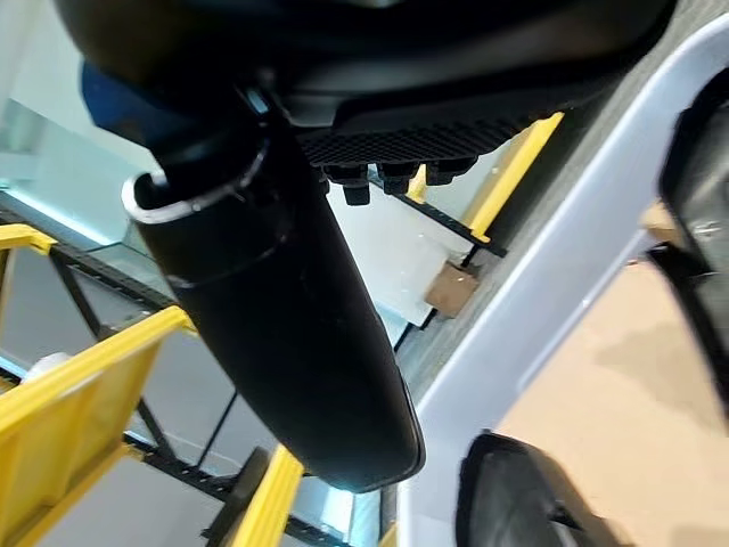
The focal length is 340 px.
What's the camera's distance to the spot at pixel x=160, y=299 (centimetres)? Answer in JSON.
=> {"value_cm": 93.6}
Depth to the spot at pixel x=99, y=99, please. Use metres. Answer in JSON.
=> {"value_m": 0.044}
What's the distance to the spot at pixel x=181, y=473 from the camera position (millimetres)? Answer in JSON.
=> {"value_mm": 902}
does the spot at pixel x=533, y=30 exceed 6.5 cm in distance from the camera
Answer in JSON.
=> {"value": false}
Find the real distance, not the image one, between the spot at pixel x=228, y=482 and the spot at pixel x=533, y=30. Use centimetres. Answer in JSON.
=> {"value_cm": 109.1}
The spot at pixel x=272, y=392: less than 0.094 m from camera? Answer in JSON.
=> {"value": true}
